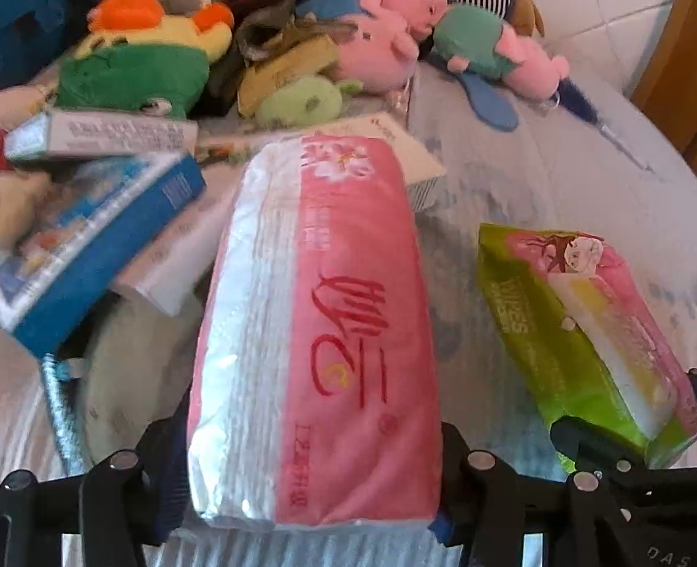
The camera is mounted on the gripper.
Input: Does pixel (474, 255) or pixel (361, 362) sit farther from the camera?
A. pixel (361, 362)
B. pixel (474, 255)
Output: B
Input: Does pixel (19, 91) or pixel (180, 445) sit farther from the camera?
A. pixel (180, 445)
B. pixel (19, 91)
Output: B
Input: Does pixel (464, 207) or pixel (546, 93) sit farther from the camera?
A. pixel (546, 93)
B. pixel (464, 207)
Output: A
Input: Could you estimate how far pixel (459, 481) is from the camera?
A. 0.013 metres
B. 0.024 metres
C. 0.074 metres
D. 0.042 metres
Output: C
